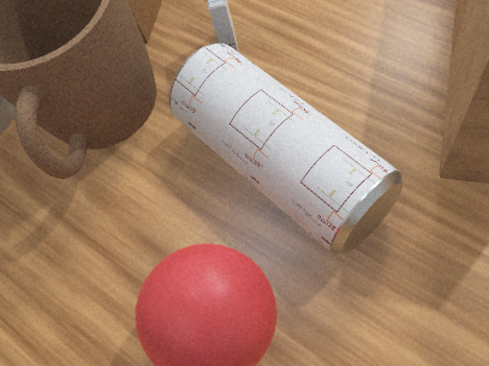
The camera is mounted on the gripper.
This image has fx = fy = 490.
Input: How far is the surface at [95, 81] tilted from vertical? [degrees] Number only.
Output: 2
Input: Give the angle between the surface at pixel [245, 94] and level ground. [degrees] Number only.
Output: 1
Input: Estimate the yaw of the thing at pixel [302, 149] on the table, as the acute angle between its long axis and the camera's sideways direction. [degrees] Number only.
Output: 46
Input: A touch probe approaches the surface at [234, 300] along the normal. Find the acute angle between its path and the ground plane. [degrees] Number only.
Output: 54
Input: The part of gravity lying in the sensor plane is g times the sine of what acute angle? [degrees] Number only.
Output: 28
